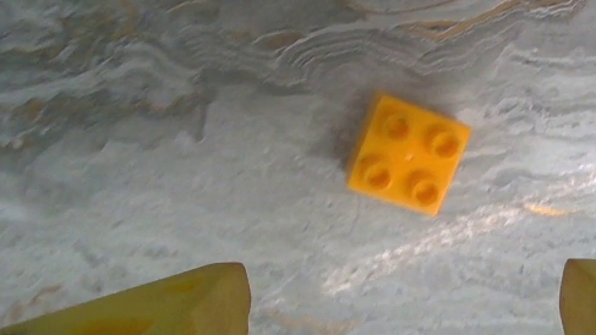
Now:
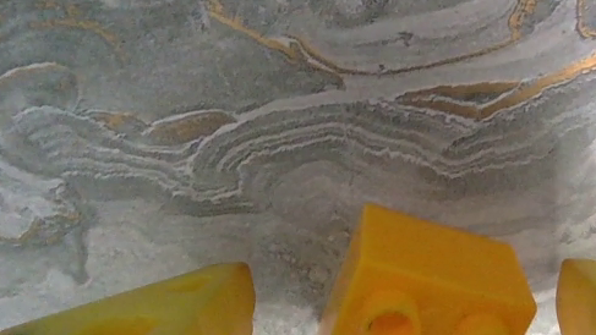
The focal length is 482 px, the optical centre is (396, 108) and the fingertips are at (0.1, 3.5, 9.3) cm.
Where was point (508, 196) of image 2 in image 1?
[454, 87]
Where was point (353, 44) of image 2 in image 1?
out of view
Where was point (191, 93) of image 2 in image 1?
[283, 20]
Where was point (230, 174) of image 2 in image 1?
[299, 69]
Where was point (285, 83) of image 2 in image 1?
[336, 16]
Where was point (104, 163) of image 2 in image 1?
[226, 60]
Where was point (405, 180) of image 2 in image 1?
[398, 75]
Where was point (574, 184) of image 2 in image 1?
[490, 81]
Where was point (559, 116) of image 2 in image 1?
[480, 41]
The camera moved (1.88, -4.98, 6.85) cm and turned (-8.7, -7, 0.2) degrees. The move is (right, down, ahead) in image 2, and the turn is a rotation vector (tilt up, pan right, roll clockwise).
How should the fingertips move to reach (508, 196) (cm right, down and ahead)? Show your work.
In image 1: (454, 87)
Lens distortion: small
With the camera's turn undone = (454, 87) rotated by (8.7, 7, -0.2) degrees = (517, 11)
Disparity in y = 11 - 196 = -185 px
Pixels from centre = 11 - 108 = -97 px
Depth = (focal length * move down - pixels from centre * move ahead) / disparity = (482 * (-4.98) - (-97) * 6.85) / (-185) = (-2400.36 - (-664.45)) / (-185) = -1735.91 / (-185) = 9.4 cm
Right of the camera = (x - centre x) * depth / focal length = (508 - 396) * 9.4 / 482 = 2.2 cm
Down from the camera = (y - centre y) * depth / focal length = (196 - 108) * 9.4 / 482 = 1.7 cm
Offset = (right, down, depth) - fingertips = (2.2, 1.7, 9.4) - (0.1, 3.5, 9.3) = (2.1, -1.8, 0.1) cm
If I closed now, would that point be between the fingertips? maybe
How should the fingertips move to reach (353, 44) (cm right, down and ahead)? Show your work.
In image 1: out of view, so can't triangulate
Depth ~ 8.4 cm
Right of the camera = (x - centre x) * depth / focal length = (353 - 396) * 8.4 / 482 = -0.7 cm
Down from the camera = (y - centre y) * depth / focal length = (44 - 108) * 8.4 / 482 = -1.1 cm
Offset = (right, down, depth) - fingertips = (-0.7, -1.1, 8.4) - (0.1, 3.5, 9.3) = (-0.8, -4.6, -0.9) cm
If I closed now, would that point be between the fingertips? no
